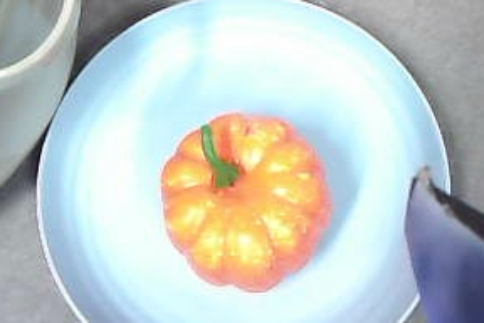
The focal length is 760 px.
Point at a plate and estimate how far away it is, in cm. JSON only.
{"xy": [341, 90], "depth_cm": 39.9}
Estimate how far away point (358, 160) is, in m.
0.39
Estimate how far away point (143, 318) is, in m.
0.36
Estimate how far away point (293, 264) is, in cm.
33.3
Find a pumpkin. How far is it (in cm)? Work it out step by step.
Location: (244, 201)
Opposite edges: (197, 129), (294, 271)
Span in pixels = √((294 − 197)² + (271 − 129)²) = 172 px
Real span ≈ 7.5 cm
Distance = focal length × real span / span in pixels = 760 × 7.5 / 172 = 33.1 cm
